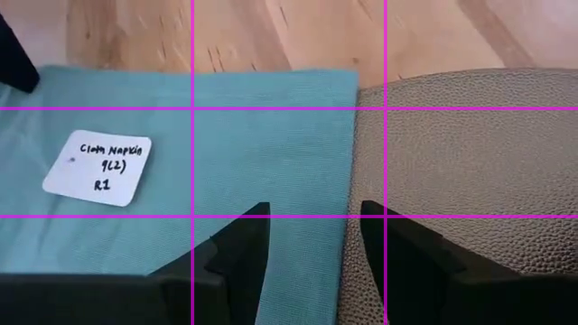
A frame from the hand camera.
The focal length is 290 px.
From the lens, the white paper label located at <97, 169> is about 0.148m away.
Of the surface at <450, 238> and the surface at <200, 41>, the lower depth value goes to the surface at <450, 238>.
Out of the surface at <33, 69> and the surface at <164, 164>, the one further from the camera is the surface at <33, 69>.
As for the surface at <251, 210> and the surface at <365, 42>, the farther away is the surface at <365, 42>.
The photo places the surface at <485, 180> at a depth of 0.112m.
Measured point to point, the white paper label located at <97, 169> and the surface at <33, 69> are 0.087m apart.
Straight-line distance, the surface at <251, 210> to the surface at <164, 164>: 0.071m.
